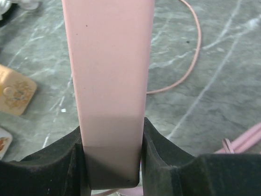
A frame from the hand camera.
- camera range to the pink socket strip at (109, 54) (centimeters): 6.7
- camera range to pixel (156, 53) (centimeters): 28.8
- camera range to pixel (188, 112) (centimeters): 25.2
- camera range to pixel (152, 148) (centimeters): 8.7
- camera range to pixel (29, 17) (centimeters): 37.2
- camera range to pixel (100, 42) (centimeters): 6.5
